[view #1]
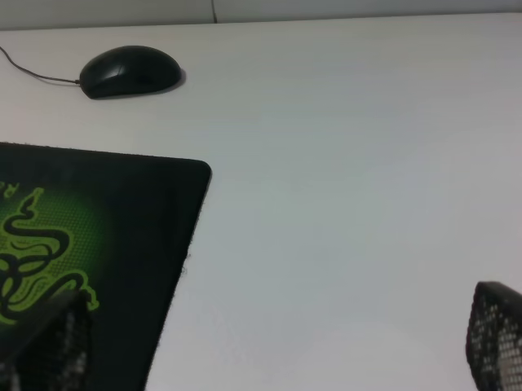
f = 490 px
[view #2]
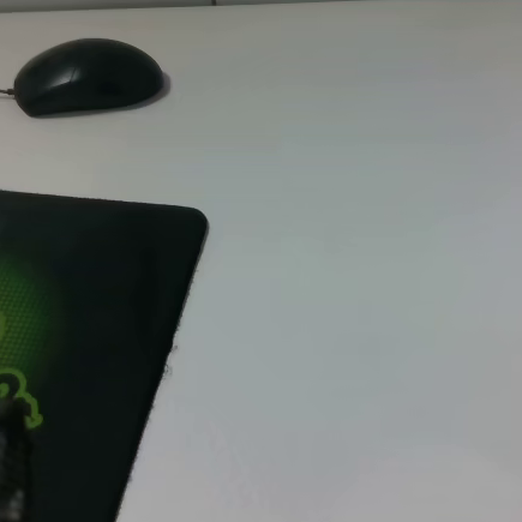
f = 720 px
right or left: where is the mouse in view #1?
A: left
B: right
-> A: left
